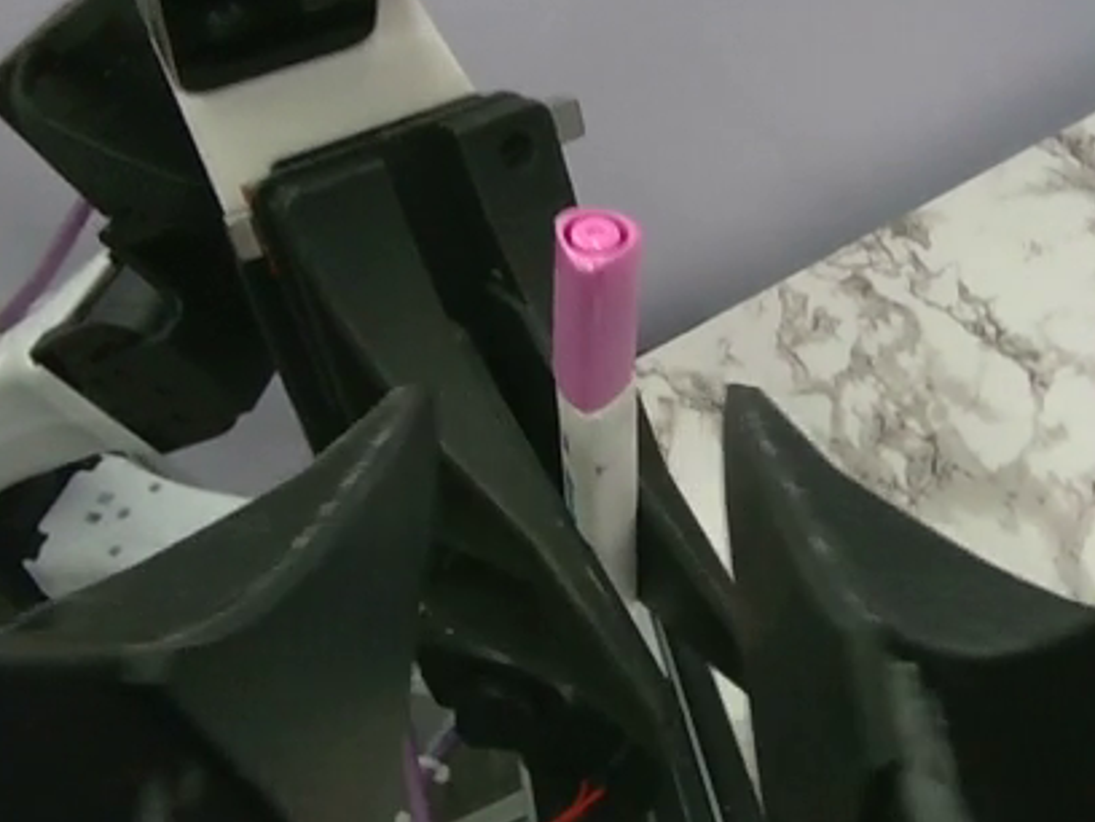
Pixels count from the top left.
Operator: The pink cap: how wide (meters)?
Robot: 0.012 m.
